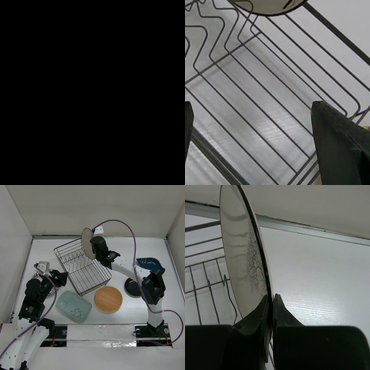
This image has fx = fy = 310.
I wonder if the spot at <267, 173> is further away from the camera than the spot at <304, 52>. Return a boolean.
False
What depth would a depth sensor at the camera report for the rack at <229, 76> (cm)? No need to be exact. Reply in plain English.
Along the camera's viewing axis, the rack at <229, 76> is 46cm out.
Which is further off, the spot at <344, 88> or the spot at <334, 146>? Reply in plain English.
Of the spot at <344, 88> and the spot at <334, 146>, the camera is farther from the spot at <344, 88>.
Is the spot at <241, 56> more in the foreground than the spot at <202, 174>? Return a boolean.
False
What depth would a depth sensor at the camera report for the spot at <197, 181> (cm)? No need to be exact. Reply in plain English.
The z-distance from the camera to the spot at <197, 181> is 37cm.
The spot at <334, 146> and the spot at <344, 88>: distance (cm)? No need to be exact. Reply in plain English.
The direct distance between the spot at <334, 146> and the spot at <344, 88> works out to 43cm.
